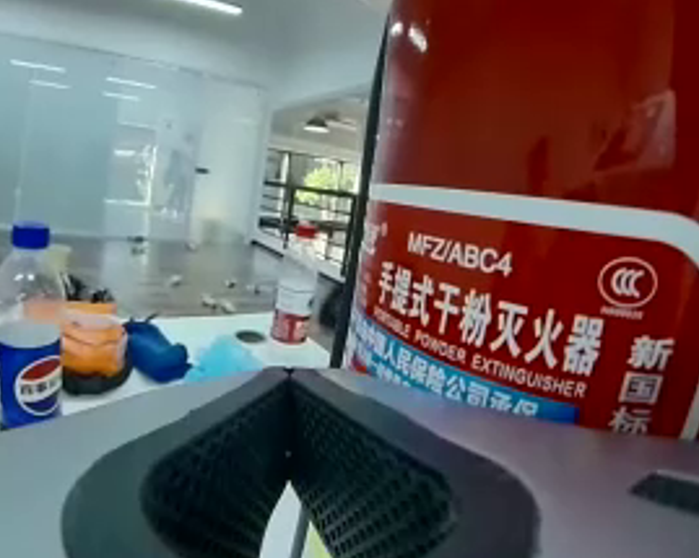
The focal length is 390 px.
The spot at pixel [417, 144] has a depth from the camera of 9 centimetres.
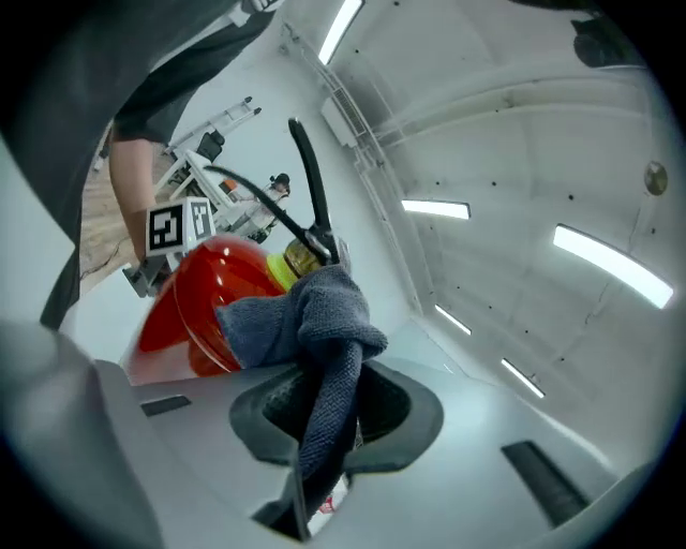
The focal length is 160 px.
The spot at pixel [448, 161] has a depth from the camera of 203 centimetres.
